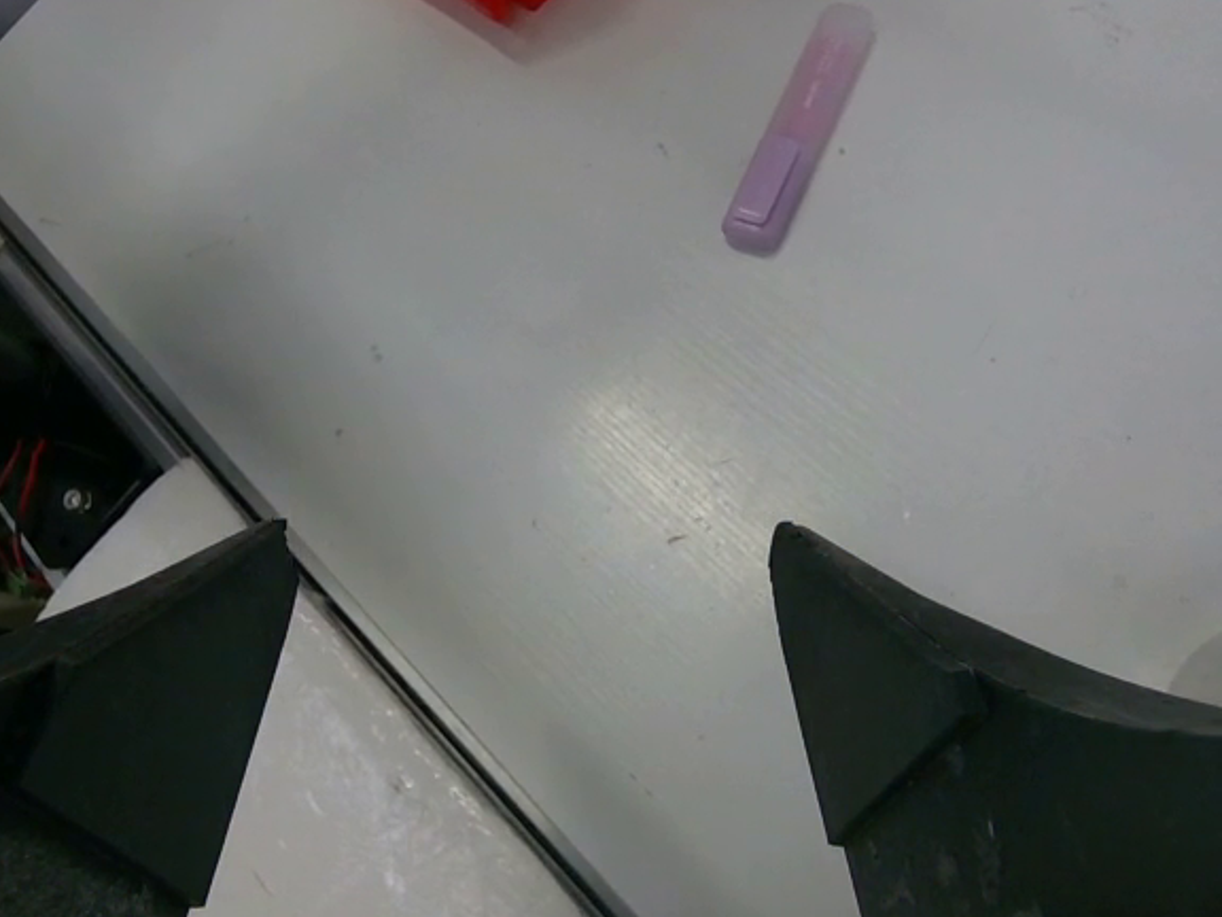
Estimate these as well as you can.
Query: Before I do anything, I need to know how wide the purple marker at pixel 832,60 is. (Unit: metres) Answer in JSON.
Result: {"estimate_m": 0.025}
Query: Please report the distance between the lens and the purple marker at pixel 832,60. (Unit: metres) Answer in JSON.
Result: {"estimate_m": 0.352}
